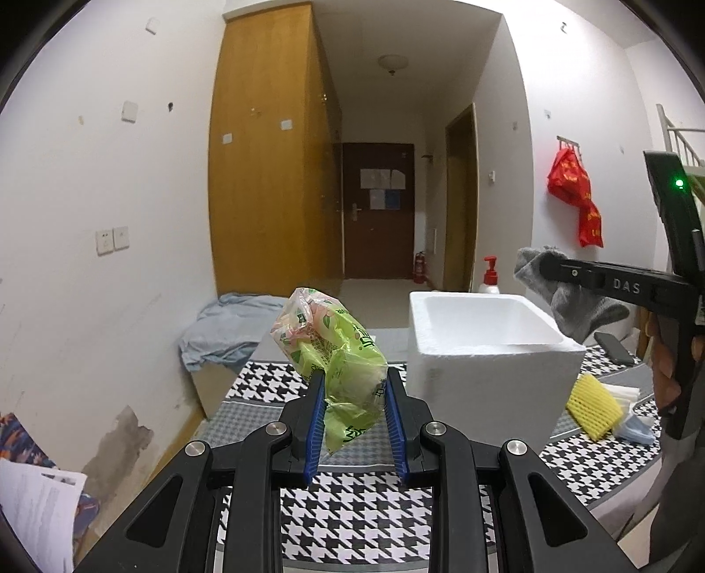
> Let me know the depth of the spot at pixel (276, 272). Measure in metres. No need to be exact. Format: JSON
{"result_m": 1.50}
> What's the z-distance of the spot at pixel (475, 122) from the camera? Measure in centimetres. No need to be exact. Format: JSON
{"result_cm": 171}
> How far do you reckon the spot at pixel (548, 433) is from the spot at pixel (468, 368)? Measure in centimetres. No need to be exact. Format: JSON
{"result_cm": 15}
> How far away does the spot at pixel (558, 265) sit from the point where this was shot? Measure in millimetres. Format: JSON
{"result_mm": 177}
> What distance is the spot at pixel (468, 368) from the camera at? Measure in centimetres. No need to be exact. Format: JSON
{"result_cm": 21}
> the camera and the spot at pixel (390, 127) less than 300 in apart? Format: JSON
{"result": true}
